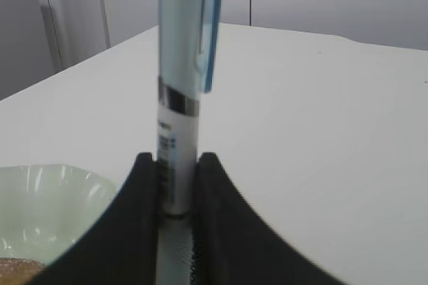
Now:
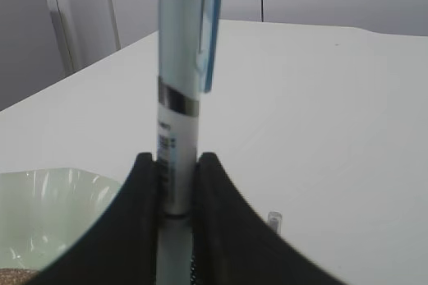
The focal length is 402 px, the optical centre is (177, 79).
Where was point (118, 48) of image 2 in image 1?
[109, 45]
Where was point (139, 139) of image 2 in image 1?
[131, 139]
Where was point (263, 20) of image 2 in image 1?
[251, 24]
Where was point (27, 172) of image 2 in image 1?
[21, 167]
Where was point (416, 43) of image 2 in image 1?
[394, 53]
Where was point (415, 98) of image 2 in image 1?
[390, 106]
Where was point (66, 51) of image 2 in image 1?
[55, 46]
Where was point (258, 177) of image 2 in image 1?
[241, 177]
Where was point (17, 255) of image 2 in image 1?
[8, 246]
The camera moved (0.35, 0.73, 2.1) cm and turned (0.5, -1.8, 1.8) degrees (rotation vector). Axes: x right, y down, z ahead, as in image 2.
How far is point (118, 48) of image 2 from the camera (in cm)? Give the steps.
Match in image 1: (109, 45)
Lens distortion: small
Corrected for the turn = (109, 45) rotated by (-0.5, 1.8, -1.8) degrees = (121, 51)
Disparity in x = 121 - 118 = 3 px, too small to triangulate
Depth ≈ 119.6 cm
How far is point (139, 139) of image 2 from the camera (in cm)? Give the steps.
Match in image 1: (131, 139)
Lens distortion: small
Corrected for the turn = (131, 139) rotated by (-0.5, 1.8, -1.8) degrees = (146, 144)
Disparity in x = 146 - 139 = 7 px, too small to triangulate
Depth ≈ 51.1 cm
